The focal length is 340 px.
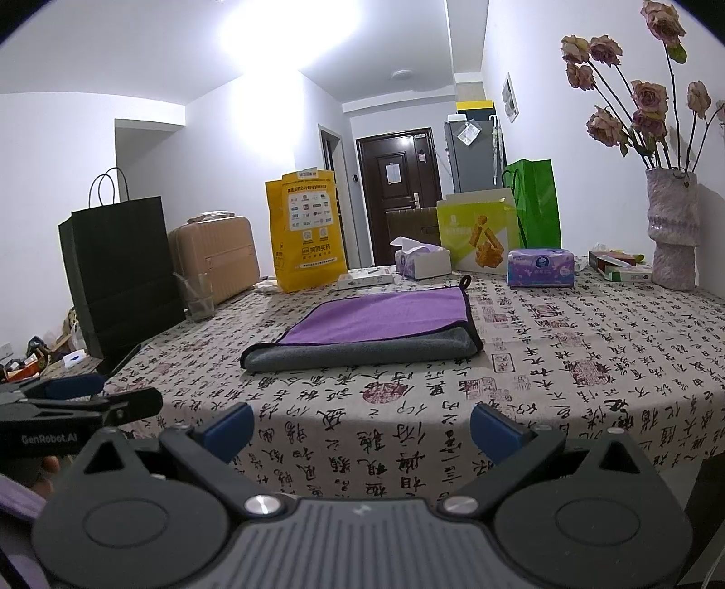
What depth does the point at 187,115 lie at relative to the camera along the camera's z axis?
2.925 m

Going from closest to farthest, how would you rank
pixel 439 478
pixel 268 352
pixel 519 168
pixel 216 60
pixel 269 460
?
pixel 439 478
pixel 269 460
pixel 268 352
pixel 519 168
pixel 216 60

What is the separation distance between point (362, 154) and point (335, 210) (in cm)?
453.6

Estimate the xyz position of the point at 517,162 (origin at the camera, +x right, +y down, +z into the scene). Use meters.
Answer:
(0.371, -0.396, 0.685)

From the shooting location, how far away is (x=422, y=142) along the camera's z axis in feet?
14.622

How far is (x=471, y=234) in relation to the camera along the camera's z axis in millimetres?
748

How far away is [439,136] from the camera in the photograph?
14.179 ft

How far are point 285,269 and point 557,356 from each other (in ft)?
2.306

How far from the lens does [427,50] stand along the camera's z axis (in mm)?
2687

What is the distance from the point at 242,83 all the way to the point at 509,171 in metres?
3.346

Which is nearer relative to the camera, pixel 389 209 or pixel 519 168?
pixel 519 168

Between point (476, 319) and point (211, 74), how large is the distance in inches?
144.06

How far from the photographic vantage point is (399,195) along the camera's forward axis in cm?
481.2

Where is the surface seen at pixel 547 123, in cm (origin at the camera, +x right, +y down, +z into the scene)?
(97.2, -107.8, 135.7)

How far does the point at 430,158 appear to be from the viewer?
4.522m

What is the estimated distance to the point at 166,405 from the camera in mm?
356

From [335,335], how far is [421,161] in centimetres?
487.6

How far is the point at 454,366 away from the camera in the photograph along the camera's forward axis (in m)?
0.351

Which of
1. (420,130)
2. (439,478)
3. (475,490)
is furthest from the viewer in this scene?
(420,130)

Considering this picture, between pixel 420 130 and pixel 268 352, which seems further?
pixel 420 130

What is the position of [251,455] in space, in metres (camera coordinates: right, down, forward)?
(-0.122, 0.140, 0.333)

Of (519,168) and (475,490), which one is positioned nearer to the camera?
(475,490)

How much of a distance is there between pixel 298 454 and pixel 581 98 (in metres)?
1.444
